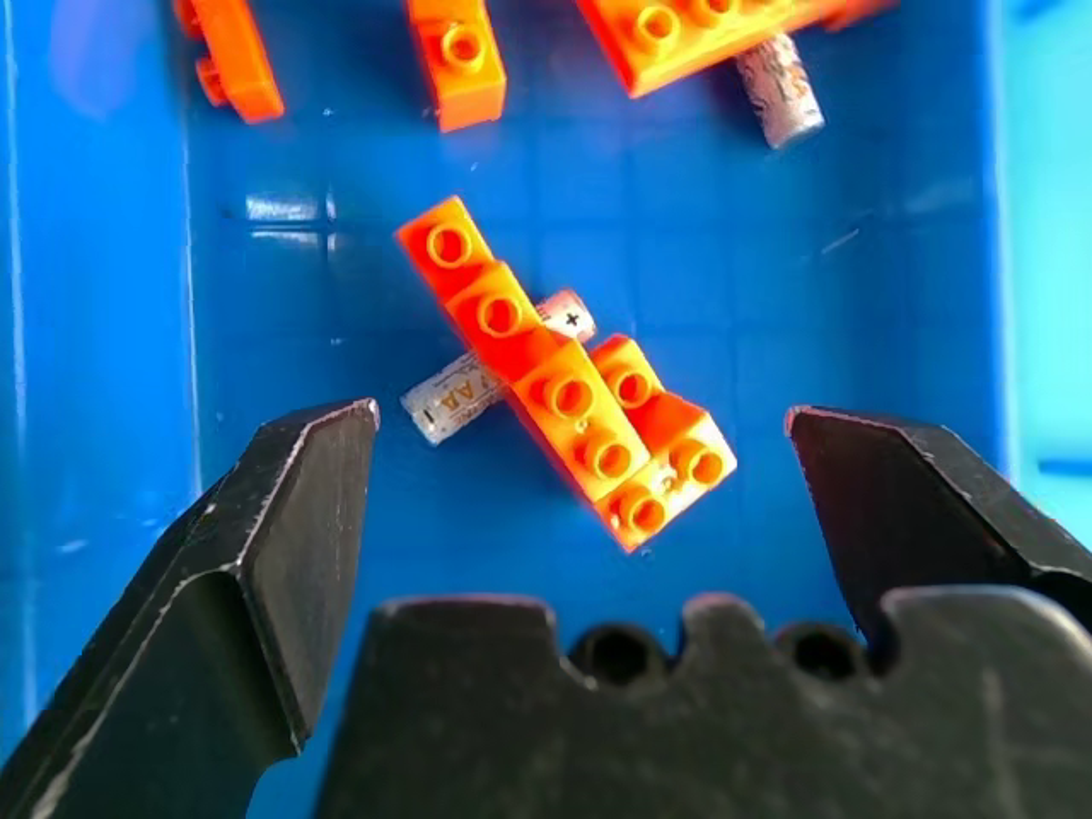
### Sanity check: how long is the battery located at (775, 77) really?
Roughly 25 millimeters.

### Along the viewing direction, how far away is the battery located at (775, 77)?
Roughly 166 millimeters from the viewpoint.

